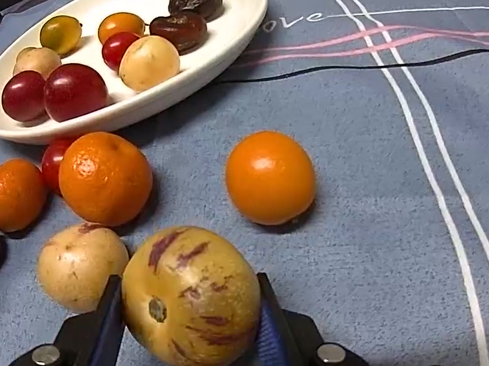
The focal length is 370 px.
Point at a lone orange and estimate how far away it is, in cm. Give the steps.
Location: (269, 178)
Endpoints: (255, 133), (285, 223)
Apparent span = √((285 - 255)² + (223 - 133)²) = 95 px
Physical span ≈ 3.9 cm
Depth = focal length × physical span / apparent span = 370 × 3.9 / 95 = 15.2 cm
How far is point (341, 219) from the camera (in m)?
0.15
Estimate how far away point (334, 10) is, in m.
0.24
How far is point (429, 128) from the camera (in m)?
0.16
